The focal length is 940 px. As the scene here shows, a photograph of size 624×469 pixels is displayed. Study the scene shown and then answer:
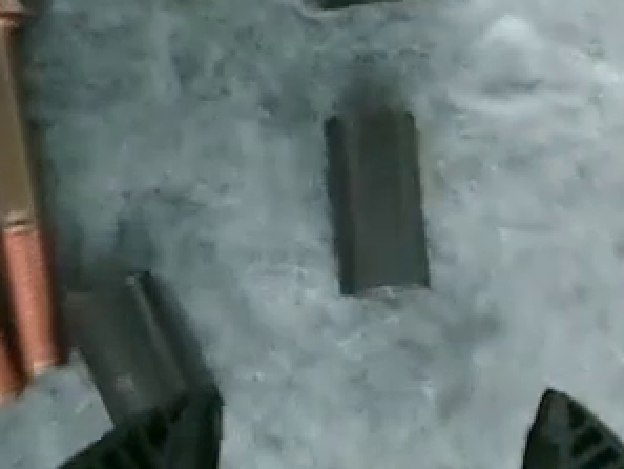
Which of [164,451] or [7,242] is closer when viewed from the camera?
[164,451]

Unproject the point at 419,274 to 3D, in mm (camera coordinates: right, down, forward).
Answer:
(20, 7, 173)

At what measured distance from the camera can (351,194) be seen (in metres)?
0.174

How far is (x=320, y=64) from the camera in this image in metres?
0.188

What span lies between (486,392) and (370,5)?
0.080 m

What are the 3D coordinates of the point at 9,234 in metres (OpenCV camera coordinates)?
(-0.055, 0.000, 0.171)

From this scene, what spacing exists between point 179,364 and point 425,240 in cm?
5.1

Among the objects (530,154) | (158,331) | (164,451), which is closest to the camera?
(164,451)

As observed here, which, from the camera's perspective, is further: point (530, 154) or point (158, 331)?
point (530, 154)

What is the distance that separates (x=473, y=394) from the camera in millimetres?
185

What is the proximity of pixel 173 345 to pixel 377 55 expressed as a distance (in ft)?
0.230

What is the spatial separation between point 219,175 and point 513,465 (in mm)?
80

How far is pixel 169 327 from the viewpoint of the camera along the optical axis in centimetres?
17.1

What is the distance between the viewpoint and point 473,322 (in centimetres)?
18.7

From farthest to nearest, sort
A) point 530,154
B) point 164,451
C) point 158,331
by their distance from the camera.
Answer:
point 530,154, point 158,331, point 164,451

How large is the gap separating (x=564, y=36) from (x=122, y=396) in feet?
0.368

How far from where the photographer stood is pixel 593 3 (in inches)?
7.68

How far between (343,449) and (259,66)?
0.076 metres

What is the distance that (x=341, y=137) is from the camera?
17.5cm

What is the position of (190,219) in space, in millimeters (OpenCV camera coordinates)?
(-24, -3, 183)

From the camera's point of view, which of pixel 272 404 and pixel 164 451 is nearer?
pixel 164 451

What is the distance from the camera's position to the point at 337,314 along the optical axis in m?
0.184

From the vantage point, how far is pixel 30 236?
6.78 inches
